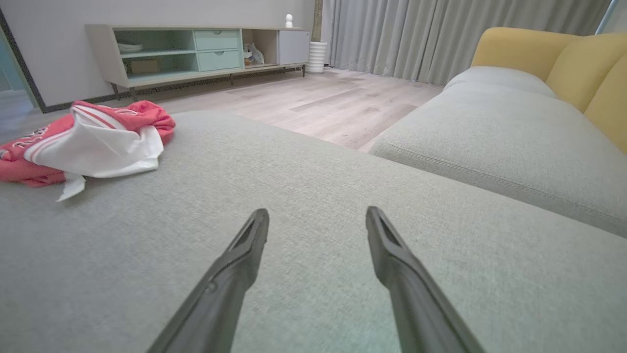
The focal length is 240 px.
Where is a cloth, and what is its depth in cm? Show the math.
Position in the image: (103, 142)
Edge pixels: (82, 101), (89, 175)
Apparent size = sqrt((89 - 82)^2 + (175 - 101)^2) = 74 px
Physical size: about 7.8 cm
Distance from the camera = focal length * physical size / apparent size = 240 * 7.8 / 74 = 25.3 cm
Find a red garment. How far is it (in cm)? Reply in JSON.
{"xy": [142, 114], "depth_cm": 32.1}
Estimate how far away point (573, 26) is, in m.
2.17
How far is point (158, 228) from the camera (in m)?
0.21
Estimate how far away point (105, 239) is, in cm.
20.3
